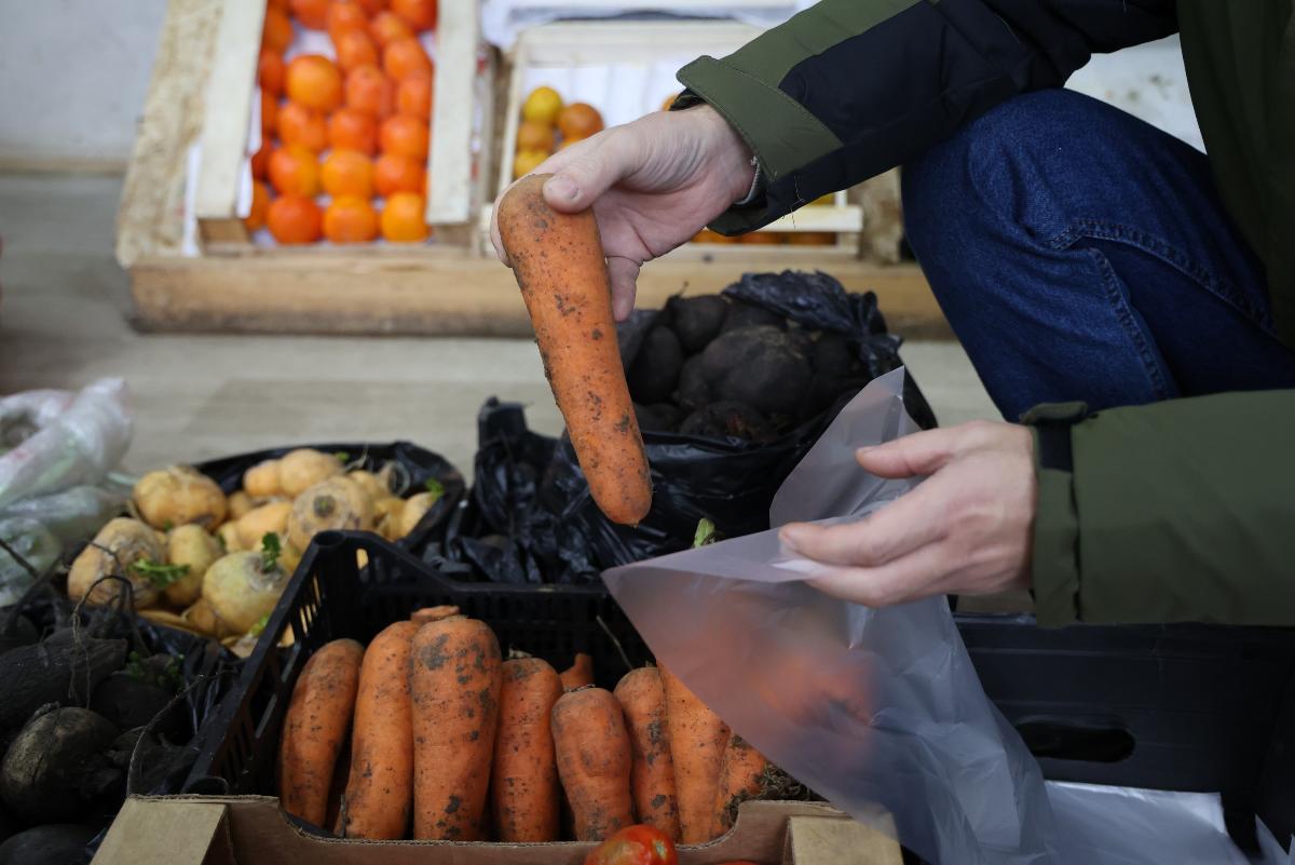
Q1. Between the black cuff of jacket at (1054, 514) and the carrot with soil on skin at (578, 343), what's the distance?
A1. The distance of the black cuff of jacket at (1054, 514) from the carrot with soil on skin at (578, 343) is about 12.3 inches.

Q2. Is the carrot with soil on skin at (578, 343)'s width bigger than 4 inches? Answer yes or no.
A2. no

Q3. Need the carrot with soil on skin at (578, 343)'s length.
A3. Along its longest axis, the carrot with soil on skin at (578, 343) measures 8.7 inches.

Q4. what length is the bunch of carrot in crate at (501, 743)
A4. The longest side of the bunch of carrot in crate at (501, 743) is approximately 12.7 inches.

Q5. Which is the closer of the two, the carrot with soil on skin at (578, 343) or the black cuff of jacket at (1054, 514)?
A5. Of the carrot with soil on skin at (578, 343) and the black cuff of jacket at (1054, 514), nearest the camera position is the black cuff of jacket.

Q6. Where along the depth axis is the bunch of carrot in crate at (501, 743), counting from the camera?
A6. The bunch of carrot in crate at (501, 743) has a depth from the camera of 39.6 inches.

